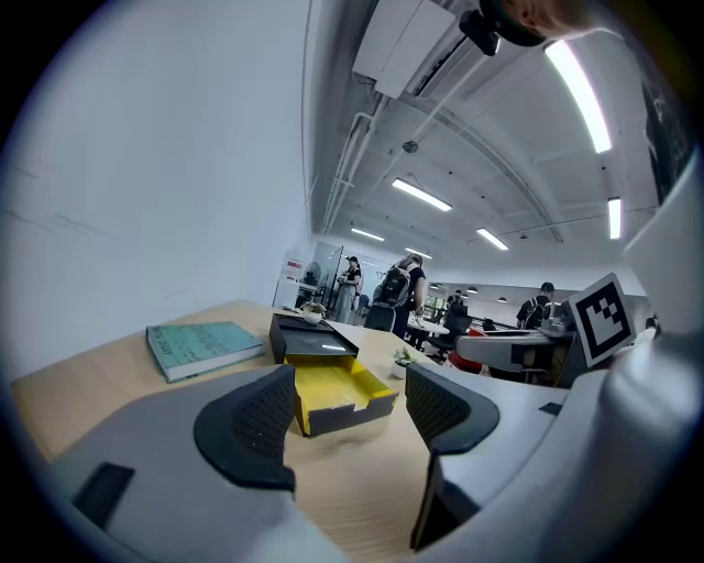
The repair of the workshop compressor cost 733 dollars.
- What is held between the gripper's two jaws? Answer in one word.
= Nothing
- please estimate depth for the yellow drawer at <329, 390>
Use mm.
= 331
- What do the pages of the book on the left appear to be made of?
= The pages appear to be made of paper.
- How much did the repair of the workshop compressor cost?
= The repair cost 733 dollars.
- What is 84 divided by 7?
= 84 divided by 7 is 12.
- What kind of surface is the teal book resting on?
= The book is resting on a light wood-coloured tabletop.
